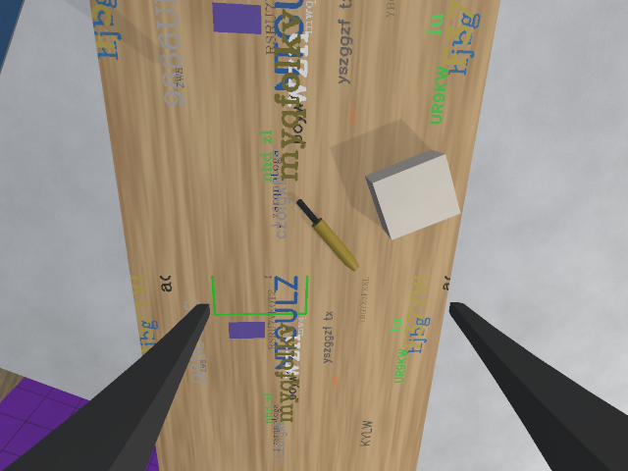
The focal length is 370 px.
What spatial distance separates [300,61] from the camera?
19.8 cm

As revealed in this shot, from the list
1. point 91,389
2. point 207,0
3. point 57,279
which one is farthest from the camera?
point 91,389

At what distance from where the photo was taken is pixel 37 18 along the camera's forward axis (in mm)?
183

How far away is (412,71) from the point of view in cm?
20.4

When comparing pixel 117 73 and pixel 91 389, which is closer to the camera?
pixel 117 73

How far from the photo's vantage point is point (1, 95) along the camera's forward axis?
0.634ft

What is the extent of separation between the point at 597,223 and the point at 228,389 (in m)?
0.28

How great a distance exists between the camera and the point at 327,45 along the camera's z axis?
19.6cm

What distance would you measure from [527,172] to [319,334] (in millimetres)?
173

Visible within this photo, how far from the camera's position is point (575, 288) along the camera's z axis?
262 millimetres

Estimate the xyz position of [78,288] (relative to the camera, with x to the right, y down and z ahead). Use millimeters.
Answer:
(-150, 34, 234)

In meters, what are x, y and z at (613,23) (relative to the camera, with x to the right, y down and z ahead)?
(0.167, -0.118, 0.203)

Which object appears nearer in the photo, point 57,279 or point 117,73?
point 117,73

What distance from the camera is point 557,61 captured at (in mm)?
208

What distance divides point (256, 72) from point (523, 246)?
0.20 m

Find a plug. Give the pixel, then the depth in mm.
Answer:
[330, 237], 226 mm

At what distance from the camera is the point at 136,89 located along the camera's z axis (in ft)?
0.65

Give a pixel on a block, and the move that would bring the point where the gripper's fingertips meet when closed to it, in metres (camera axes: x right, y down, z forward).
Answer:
[413, 193], offset (0.050, -0.050, 0.071)

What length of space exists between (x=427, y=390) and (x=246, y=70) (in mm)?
258
